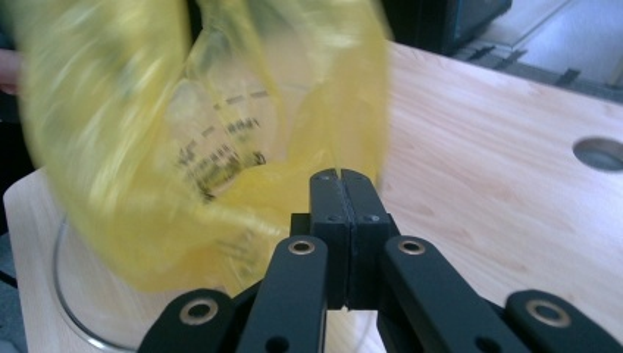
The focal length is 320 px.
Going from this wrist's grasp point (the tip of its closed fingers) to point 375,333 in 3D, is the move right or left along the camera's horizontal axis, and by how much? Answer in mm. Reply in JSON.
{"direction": "right", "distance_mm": 41}

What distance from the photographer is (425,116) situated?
397 mm

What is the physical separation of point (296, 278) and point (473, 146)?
34.6 centimetres

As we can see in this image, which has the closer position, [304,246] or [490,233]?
[304,246]

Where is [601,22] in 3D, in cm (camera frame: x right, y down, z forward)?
(142.9, -75.3, 156.5)

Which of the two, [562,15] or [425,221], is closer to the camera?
[425,221]

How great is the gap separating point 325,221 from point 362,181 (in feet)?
0.123

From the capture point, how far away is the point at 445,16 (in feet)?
4.367

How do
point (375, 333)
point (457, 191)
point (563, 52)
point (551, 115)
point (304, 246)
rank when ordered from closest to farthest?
1. point (304, 246)
2. point (375, 333)
3. point (457, 191)
4. point (551, 115)
5. point (563, 52)

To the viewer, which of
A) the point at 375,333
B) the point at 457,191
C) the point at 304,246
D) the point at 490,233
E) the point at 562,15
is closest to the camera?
the point at 304,246

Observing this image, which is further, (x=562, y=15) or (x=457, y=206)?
(x=562, y=15)

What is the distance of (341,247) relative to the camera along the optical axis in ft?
0.265

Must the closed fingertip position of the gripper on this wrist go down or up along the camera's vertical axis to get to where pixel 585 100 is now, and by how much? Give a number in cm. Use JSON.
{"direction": "up", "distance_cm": 9.3}

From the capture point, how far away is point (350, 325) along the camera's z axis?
0.823 ft

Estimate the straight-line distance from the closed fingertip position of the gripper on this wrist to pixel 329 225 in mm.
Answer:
33

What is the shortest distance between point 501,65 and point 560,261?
1509 mm

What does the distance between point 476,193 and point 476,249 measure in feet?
0.203

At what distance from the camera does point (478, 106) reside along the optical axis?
391mm

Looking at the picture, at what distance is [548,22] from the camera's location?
1644 mm

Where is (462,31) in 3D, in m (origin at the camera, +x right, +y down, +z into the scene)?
(0.711, -0.679, 1.492)

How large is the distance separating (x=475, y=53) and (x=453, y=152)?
4.897 ft

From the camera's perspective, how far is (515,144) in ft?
1.119

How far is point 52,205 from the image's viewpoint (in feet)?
1.373

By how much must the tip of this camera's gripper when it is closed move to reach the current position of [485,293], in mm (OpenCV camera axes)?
(128, 85, 136)

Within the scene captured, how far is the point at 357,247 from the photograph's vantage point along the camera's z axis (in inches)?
3.14

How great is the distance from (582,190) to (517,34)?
171.6 centimetres

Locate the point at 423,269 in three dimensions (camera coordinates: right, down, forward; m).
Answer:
(0.022, 0.019, 0.063)
